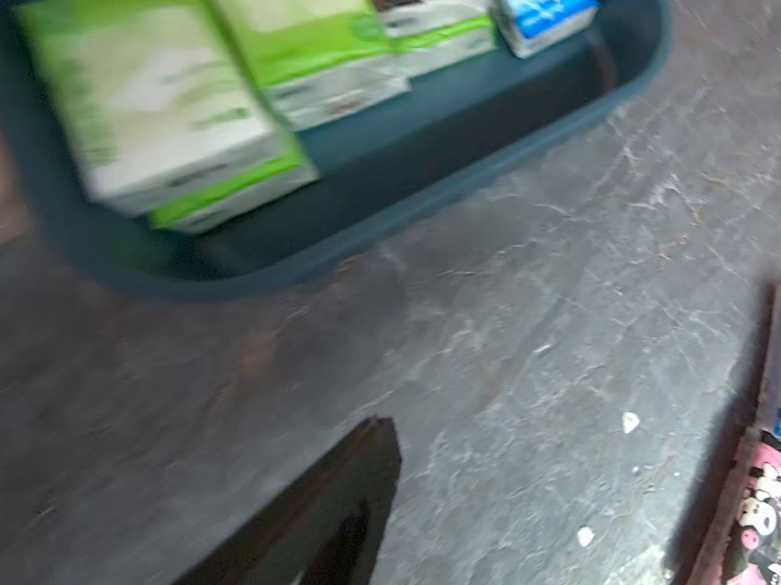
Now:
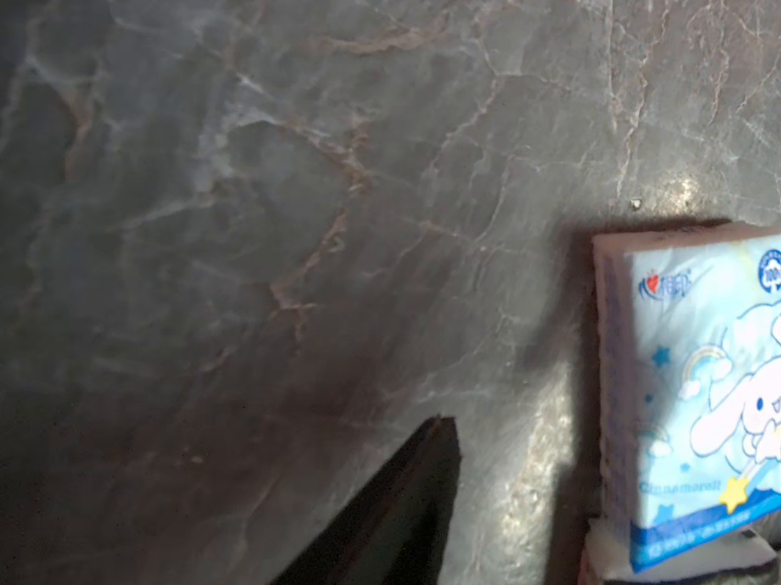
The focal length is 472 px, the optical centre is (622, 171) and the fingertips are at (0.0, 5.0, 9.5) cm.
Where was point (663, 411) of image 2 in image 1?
out of view
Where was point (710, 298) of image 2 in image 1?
out of view
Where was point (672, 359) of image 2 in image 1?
out of view
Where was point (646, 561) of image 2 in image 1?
out of view
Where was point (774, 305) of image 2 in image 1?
out of view
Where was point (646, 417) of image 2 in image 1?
out of view
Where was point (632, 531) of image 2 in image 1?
[778, 410]
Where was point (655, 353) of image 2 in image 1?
out of view
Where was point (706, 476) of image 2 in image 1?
out of view
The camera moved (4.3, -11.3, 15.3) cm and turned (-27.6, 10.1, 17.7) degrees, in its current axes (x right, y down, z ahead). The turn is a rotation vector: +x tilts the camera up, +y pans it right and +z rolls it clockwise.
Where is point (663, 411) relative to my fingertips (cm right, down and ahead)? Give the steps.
Match in image 1: out of view, so can't triangulate
Depth by eye ~ 11.3 cm
Right of the camera ~ 1.0 cm
Down from the camera ~ 5.4 cm
From the fingertips = (right, down, depth) - fingertips = (1.0, 5.4, 11.3) - (0.0, 5.0, 9.5) = (1.0, 0.4, 1.8) cm
Between the fingers? maybe
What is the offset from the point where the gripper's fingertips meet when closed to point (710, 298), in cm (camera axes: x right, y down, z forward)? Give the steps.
Match in image 1: out of view, so can't triangulate
Depth by eye ~ 11.9 cm
Right of the camera ~ 2.2 cm
Down from the camera ~ 3.0 cm
From the fingertips = (right, down, depth) - fingertips = (2.2, 3.0, 11.9) - (0.0, 5.0, 9.5) = (2.2, -2.0, 2.4) cm
Between the fingers? no
